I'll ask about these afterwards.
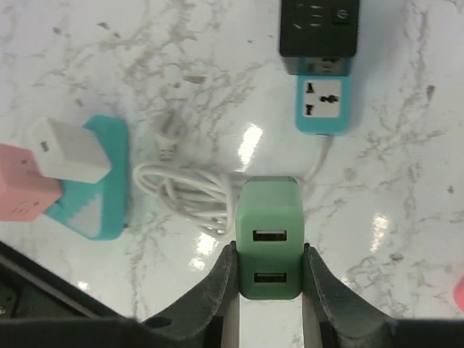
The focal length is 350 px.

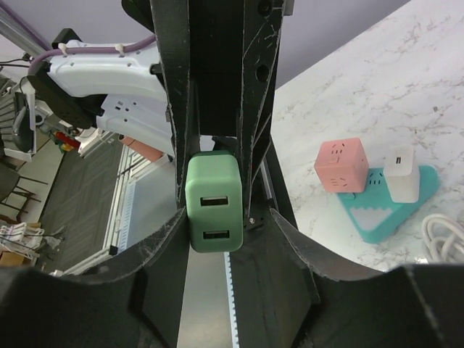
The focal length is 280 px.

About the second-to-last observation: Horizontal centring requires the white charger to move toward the right.
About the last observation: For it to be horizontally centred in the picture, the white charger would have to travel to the left.
